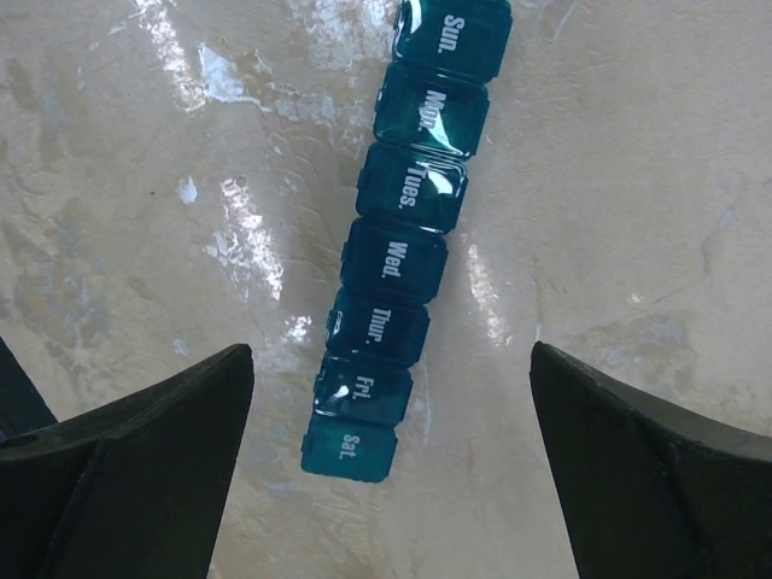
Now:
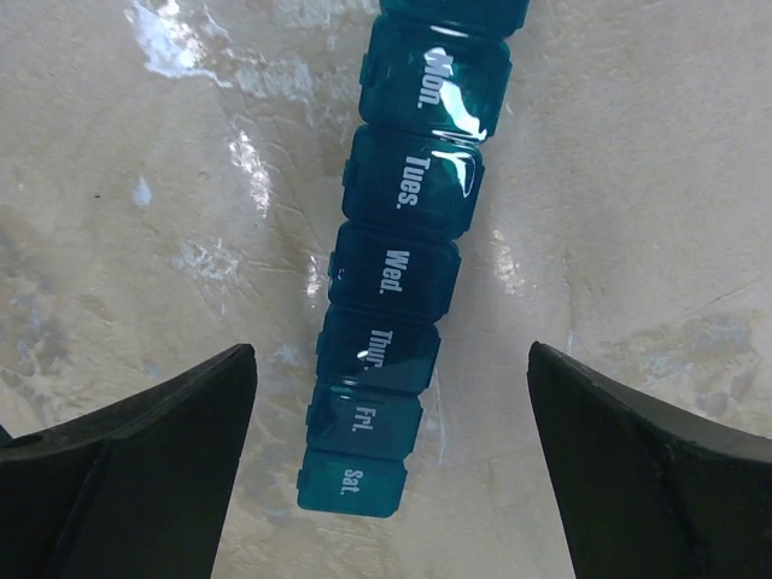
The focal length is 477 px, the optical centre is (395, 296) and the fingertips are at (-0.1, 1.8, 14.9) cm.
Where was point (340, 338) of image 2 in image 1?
[348, 314]
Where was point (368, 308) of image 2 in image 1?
[372, 289]
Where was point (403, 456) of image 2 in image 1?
[394, 423]
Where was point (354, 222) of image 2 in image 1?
[364, 218]
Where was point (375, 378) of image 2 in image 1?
[374, 351]
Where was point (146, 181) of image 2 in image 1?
[194, 182]
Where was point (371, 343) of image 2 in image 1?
[372, 319]
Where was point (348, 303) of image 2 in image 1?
[355, 285]
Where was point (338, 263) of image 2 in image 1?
[350, 251]
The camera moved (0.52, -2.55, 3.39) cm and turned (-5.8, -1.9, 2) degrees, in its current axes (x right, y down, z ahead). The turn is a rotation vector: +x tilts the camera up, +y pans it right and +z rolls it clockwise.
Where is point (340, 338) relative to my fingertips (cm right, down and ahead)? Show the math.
In image 1: (348, 314)
Lens distortion: small
Corrected for the turn = (348, 314) rotated by (5.8, 1.9, -2) degrees = (364, 267)
Shift in y = 267 − 338 = -71 px
Pixels from centre = 267 − 296 = -29 px
Depth = (focal length × move down − pixels from centre × move ahead) / shift = (477 × (-2.55) − (-29) × 3.39) / (-71) = (-1216.35 − (-98.31)) / (-71) = -1118.04 / (-71) = 15.7 cm
Right of the camera = (x − centre x) × depth / focal length = (340 − 395) × 15.7 / 477 = -1.8 cm
Down from the camera = (y − centre y) × depth / focal length = (338 − 296) × 15.7 / 477 = 1.4 cm
Offset = (right, down, depth) − fingertips = (-1.8, 1.4, 15.7) − (-0.1, 1.8, 14.9) = (-1.7, -0.4, 0.8) cm
Between the fingers? maybe
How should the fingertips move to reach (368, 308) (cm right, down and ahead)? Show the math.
In image 1: (372, 289)
Lens distortion: small
Corrected for the turn = (372, 289) rotated by (5.8, 1.9, -2) degrees = (387, 241)
Shift in y = 241 − 308 = -67 px
Pixels from centre = 241 − 296 = -55 px
Depth = (focal length × move down − pixels from centre × move ahead) / shift = (477 × (-2.55) − (-55) × 3.39) / (-67) = (-1216.35 − (-186.45)) / (-67) = -1029.9 / (-67) = 15.4 cm
Right of the camera = (x − centre x) × depth / focal length = (368 − 395) × 15.4 / 477 = -0.9 cm
Down from the camera = (y − centre y) × depth / focal length = (308 − 296) × 15.4 / 477 = 0.4 cm
Offset = (right, down, depth) − fingertips = (-0.9, 0.4, 15.4) − (-0.1, 1.8, 14.9) = (-0.8, -1.4, 0.5) cm
Between the fingers? maybe
